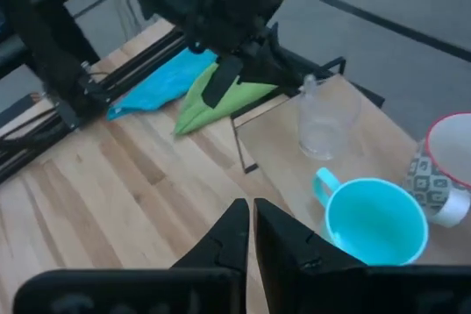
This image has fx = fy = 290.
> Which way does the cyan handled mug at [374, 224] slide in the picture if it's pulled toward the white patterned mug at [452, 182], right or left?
Right
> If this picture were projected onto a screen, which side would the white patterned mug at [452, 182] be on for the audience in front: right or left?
Right
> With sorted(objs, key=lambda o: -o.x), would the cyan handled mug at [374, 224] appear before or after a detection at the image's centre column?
Before
